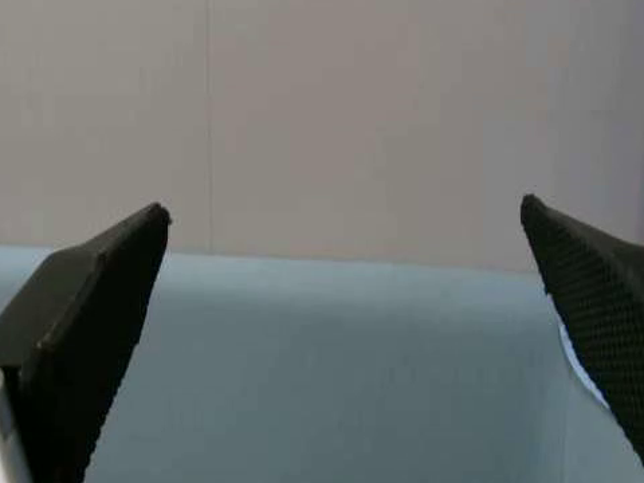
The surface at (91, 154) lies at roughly 78.9 centimetres from the camera.
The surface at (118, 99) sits 77.5 centimetres from the camera.
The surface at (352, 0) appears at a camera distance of 69.3 centimetres.
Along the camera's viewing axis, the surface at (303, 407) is 69.7 centimetres out.
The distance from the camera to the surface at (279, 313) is 70.5 centimetres.
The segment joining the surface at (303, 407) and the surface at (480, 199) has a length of 36.9 centimetres.
